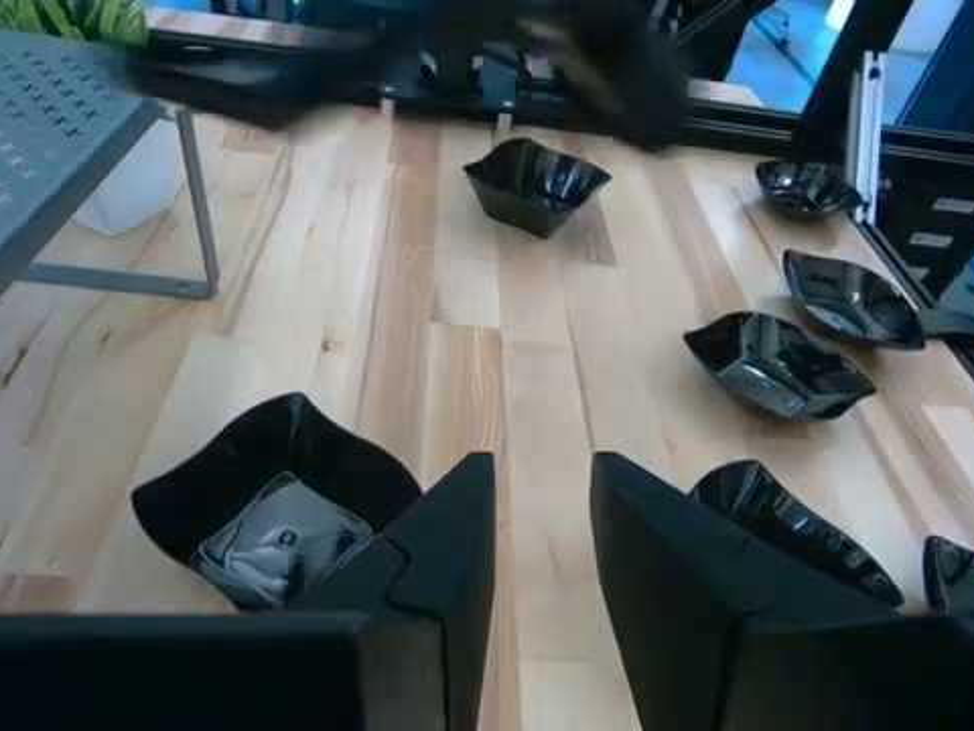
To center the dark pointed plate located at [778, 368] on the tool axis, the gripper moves 0.156 meters to the right and 0.071 meters down.
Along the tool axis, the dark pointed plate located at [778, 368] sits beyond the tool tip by 0.258 meters.
